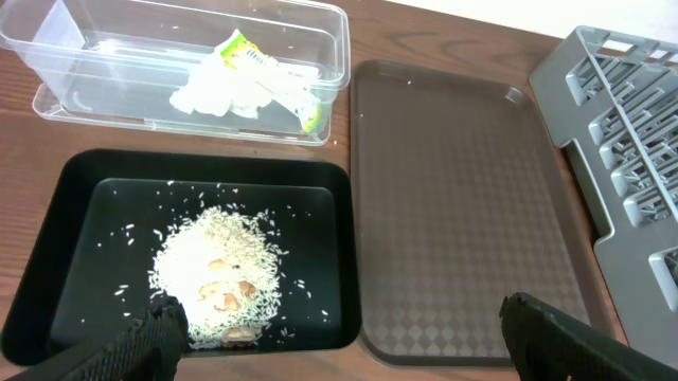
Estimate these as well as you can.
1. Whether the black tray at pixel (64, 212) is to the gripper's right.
no
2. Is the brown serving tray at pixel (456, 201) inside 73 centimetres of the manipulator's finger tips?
yes
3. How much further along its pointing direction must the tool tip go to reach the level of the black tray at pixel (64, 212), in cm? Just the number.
19.6
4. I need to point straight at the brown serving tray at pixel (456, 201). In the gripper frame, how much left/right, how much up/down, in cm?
14.3 right, then 13.0 down
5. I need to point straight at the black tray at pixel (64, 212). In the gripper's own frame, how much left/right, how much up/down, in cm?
25.0 left, then 8.0 down
